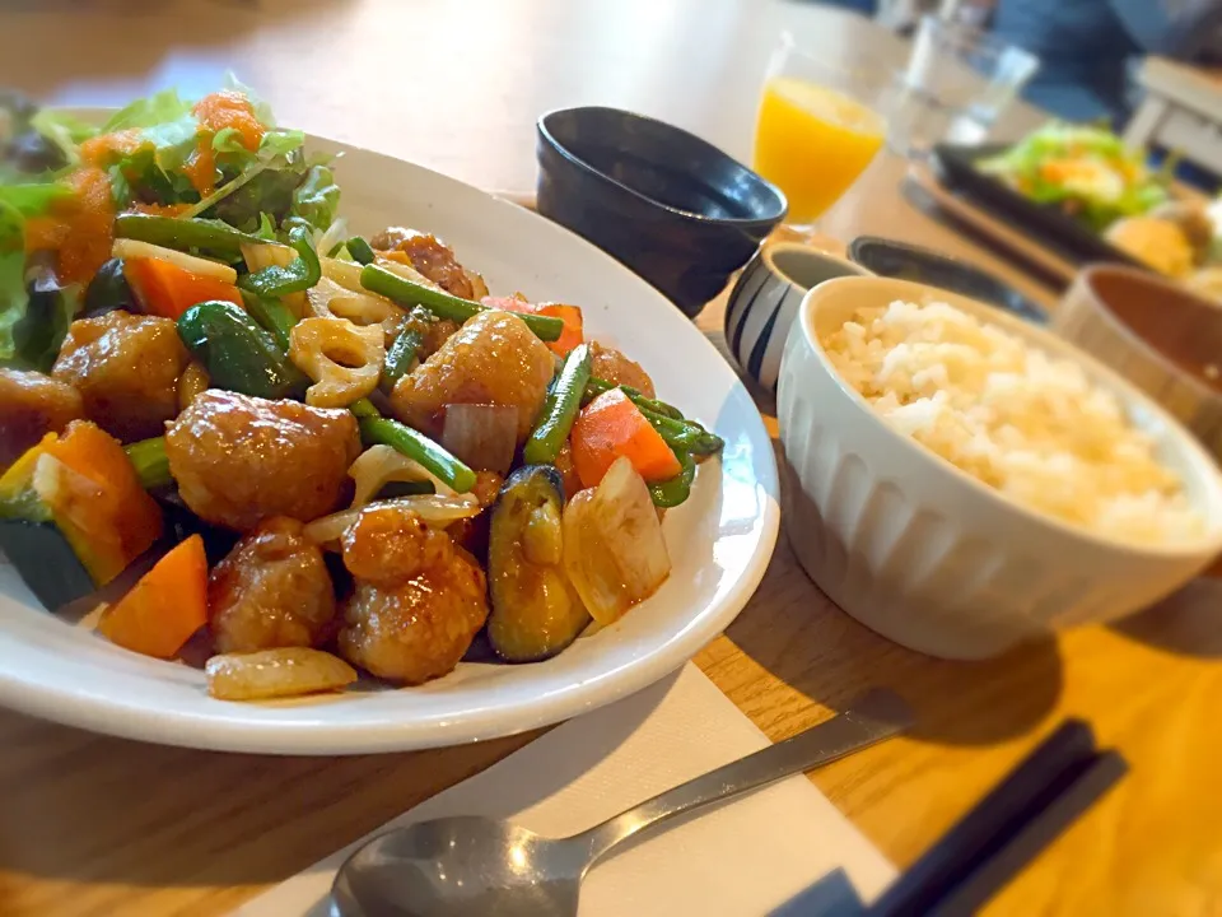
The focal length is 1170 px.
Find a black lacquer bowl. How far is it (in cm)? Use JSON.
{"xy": [654, 199], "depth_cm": 50.7}
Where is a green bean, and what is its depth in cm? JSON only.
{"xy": [444, 301], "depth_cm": 38.3}
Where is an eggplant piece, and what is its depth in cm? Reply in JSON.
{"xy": [531, 569], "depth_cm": 33.1}
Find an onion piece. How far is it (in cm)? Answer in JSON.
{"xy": [415, 504], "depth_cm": 32.4}
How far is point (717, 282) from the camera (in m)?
0.48
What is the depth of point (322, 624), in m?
0.32
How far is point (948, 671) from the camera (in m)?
0.40
